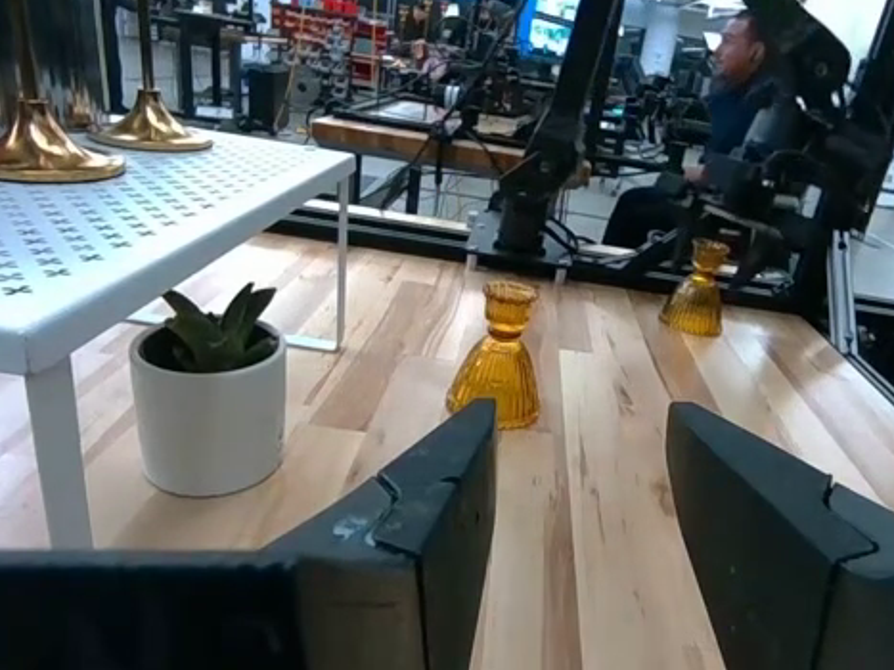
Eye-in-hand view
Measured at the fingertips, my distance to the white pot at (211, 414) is 27.1 cm.
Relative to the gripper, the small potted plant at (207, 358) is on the left.
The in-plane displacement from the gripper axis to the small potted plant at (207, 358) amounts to 18.2 cm left and 6.7 cm down.
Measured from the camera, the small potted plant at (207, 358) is 32.3 cm away.
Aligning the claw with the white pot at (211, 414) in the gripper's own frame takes 17.6 cm left and 9.1 cm down.
